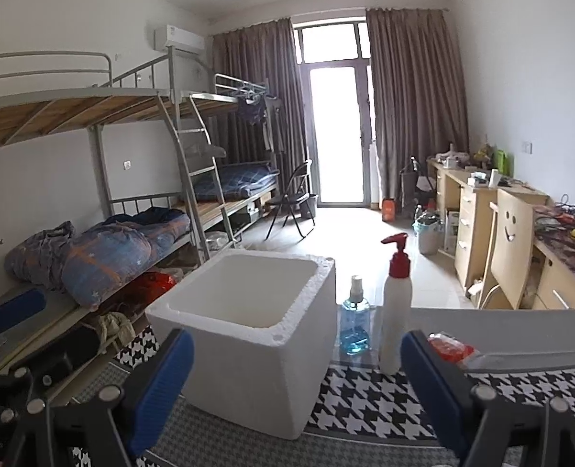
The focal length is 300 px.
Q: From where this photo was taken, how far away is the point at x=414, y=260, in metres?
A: 2.284
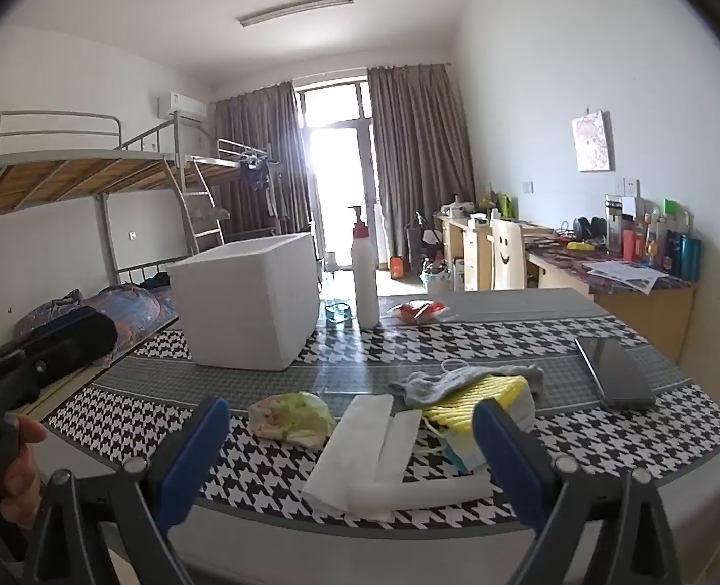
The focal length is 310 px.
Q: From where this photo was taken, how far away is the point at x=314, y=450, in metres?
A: 0.251
